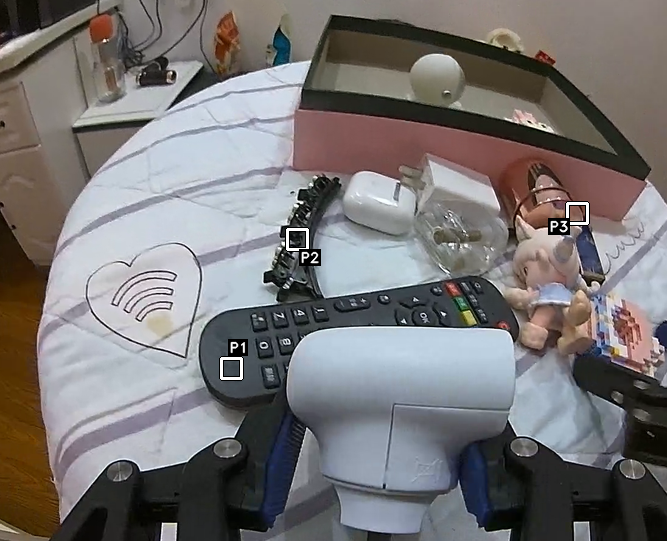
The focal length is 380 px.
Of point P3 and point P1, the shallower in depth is point P1.
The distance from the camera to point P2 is 7.7 inches.
